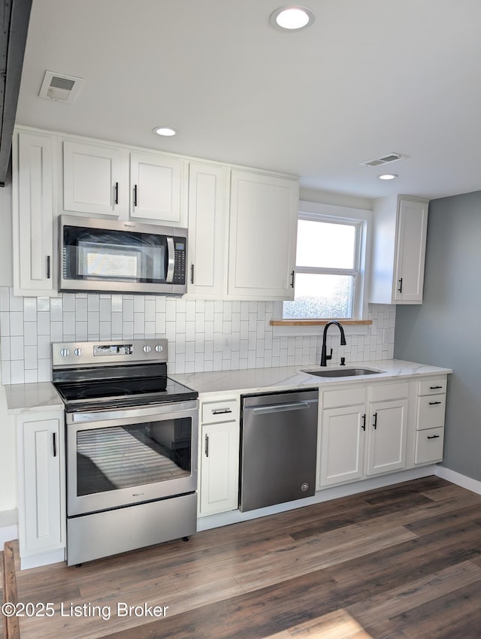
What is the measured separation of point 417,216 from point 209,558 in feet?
10.4

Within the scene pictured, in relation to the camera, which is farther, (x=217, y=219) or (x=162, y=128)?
(x=217, y=219)

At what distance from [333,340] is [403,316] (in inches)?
33.5

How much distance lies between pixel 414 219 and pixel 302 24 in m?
2.82

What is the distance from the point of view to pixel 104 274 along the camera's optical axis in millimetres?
2576

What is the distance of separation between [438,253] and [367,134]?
1.91m

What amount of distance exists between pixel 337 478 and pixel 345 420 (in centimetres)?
42

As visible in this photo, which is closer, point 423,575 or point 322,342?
point 423,575

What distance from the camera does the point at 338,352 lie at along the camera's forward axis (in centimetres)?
397

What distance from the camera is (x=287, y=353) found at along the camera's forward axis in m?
3.71

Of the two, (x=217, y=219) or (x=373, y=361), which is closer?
(x=217, y=219)

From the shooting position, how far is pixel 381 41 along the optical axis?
1519 mm

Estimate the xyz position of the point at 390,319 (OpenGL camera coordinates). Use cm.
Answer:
(145, 0, -433)

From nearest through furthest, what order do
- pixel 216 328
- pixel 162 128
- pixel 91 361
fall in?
pixel 162 128 < pixel 91 361 < pixel 216 328

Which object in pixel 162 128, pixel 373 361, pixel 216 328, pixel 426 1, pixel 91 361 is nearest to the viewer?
pixel 426 1

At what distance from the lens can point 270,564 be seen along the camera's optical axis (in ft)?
8.10

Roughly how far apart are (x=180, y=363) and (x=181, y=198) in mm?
1150

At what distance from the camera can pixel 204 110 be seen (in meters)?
2.13

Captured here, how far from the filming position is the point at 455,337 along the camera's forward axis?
3.78 meters

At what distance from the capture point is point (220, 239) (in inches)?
120

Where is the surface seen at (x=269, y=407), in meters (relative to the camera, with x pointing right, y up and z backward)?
(0.19, -0.56, -2.88)

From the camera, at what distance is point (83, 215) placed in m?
2.59

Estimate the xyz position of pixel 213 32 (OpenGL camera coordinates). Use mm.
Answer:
(-89, 956, -1491)
